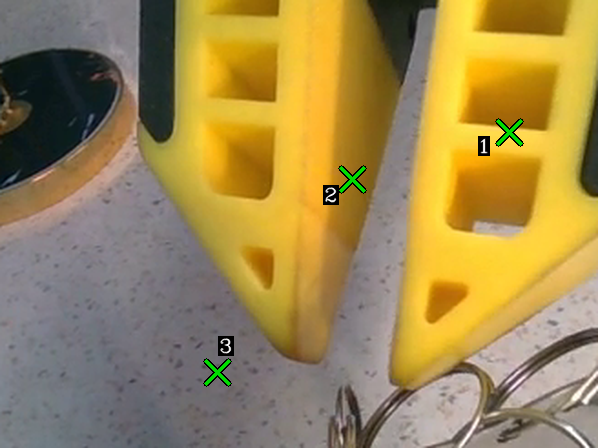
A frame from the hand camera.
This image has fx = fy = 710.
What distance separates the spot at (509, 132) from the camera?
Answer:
0.084m
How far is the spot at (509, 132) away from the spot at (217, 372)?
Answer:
0.233m
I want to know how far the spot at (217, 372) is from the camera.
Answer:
0.298m
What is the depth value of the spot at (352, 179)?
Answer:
0.116m
